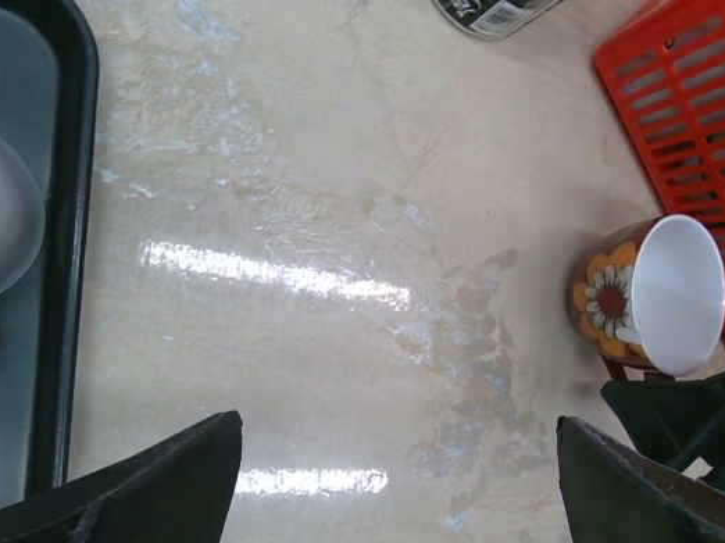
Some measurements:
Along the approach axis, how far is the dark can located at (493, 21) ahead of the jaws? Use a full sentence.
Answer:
The dark can located at (493, 21) lies ahead of the gripper tips, along the gripper axis, by 30.0 centimeters.
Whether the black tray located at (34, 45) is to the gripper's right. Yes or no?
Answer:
no
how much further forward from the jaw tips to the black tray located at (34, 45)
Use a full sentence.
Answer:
To be level with the black tray located at (34, 45), the gripper must still advance 18.1 centimeters.
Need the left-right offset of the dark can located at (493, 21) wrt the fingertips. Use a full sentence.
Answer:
Centering the tool tip on the dark can located at (493, 21) calls for a sideways translation of 5.3 centimeters right.
